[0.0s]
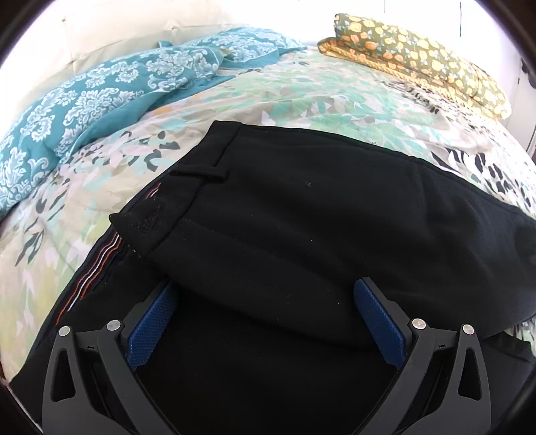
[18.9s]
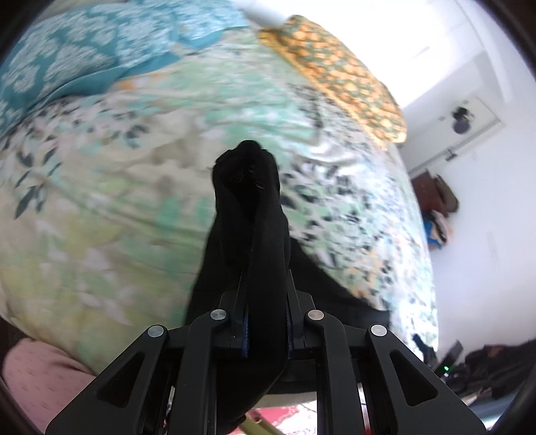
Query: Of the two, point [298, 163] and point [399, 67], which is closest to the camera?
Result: point [298, 163]
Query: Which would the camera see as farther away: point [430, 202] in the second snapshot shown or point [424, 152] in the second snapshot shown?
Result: point [424, 152] in the second snapshot shown
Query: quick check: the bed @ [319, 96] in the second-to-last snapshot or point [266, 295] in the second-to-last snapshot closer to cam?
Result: point [266, 295] in the second-to-last snapshot
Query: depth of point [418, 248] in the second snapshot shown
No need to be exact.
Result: 788 millimeters
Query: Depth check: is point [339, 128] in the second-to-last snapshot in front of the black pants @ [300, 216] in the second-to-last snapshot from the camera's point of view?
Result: no
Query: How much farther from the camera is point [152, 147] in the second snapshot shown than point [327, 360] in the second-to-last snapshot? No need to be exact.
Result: 215 millimeters
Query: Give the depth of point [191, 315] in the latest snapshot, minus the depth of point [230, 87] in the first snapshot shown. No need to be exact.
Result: -125 millimeters
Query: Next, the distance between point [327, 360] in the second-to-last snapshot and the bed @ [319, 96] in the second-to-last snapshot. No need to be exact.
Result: 355 millimeters
